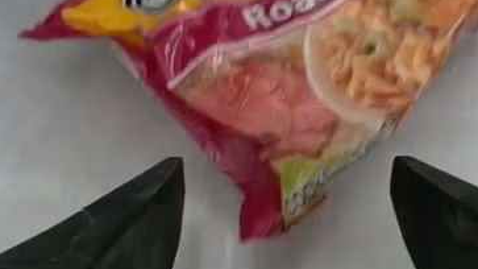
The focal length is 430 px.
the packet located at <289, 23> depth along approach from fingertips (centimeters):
2.7
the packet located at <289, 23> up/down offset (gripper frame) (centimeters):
up: 3.6
